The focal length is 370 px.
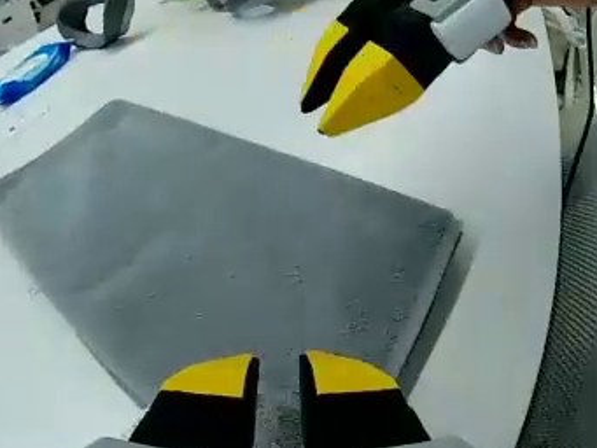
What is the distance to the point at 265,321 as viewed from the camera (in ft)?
0.599

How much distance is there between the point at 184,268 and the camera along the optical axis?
0.207 meters

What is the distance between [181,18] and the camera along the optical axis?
58.8 cm

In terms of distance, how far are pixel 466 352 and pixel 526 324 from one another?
4.2 cm

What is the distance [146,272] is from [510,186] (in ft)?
0.848

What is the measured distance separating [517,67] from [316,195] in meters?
0.347

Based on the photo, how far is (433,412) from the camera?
0.507 feet

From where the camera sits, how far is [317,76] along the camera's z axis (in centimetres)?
17.6

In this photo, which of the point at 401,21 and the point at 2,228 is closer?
the point at 401,21

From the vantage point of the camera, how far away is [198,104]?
35.6 centimetres

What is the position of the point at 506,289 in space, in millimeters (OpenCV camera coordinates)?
(123, 41, 193)

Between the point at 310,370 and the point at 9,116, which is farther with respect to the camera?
the point at 9,116

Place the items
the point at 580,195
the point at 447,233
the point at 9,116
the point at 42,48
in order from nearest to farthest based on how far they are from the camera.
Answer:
the point at 447,233, the point at 580,195, the point at 9,116, the point at 42,48

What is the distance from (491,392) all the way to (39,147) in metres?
0.459

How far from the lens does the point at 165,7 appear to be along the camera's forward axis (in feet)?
2.185

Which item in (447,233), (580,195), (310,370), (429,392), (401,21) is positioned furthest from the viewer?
(580,195)

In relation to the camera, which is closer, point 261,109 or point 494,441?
point 494,441

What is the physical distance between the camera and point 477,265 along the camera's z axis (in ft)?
0.681

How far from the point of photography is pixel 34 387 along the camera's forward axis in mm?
166

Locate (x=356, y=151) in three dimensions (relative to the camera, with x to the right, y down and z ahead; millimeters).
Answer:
(45, -56, 285)

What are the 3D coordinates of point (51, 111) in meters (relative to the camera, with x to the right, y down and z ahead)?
(-0.328, -0.141, 0.396)

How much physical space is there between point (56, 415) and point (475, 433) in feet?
0.716

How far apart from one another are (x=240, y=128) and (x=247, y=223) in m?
0.125
